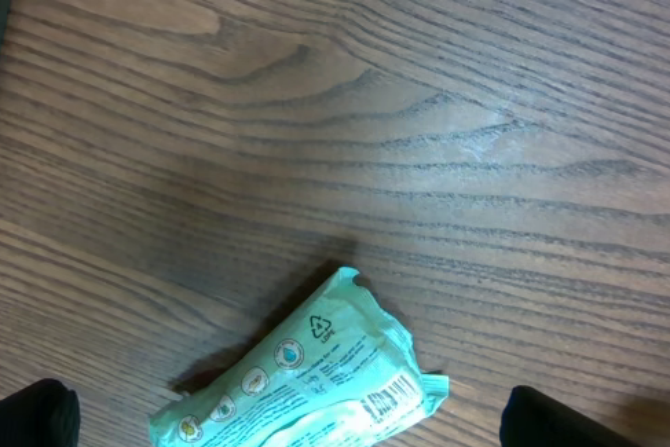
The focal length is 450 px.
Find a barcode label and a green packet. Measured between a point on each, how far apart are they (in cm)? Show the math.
Barcode label: pixel (396, 399), depth ≈ 19.7 cm
Green packet: pixel (326, 389), depth ≈ 19.3 cm
Gap in the image plane ≈ 3.2 cm
Depth gap = 19.7 - 19.3 = 0.4 cm
Distance = √(gap in the image plane² + depth gap²) = √(3.2² + 0.4²) = 3.2 cm
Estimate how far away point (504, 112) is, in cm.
18.7
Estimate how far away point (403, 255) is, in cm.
20.4
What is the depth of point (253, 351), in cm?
19.6
